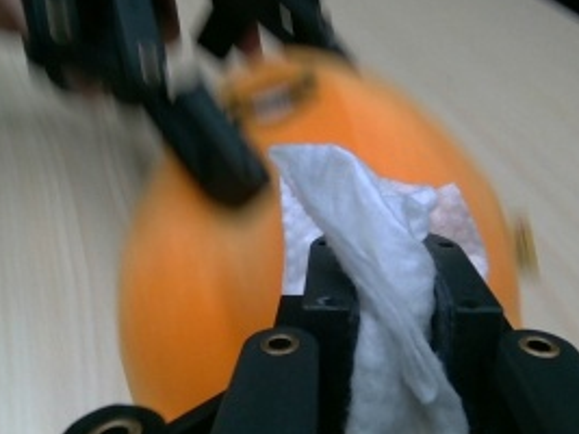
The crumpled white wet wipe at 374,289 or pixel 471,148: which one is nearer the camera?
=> the crumpled white wet wipe at 374,289
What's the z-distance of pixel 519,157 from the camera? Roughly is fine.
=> Pixel 519,157 sits about 31 centimeters away.
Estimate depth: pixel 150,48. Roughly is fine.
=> It's 12 centimeters away.
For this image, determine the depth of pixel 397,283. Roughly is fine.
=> Roughly 8 centimeters.
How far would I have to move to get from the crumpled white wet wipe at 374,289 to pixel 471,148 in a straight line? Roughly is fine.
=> Somewhere around 26 centimeters.
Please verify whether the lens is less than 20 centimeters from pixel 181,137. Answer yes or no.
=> yes
